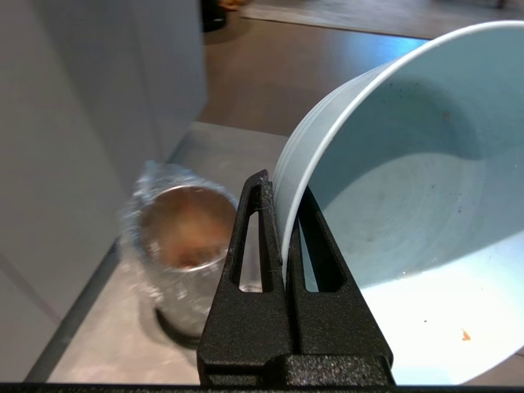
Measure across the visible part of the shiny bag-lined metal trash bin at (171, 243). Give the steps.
Real size ≈ 25.4 cm
Edge pixels: (152, 304), (195, 174)
Apparent size = √((195 − 152)² + (304 − 174)²) = 137 px
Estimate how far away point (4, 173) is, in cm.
50.0
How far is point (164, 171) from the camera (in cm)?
68.3
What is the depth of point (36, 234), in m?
0.58
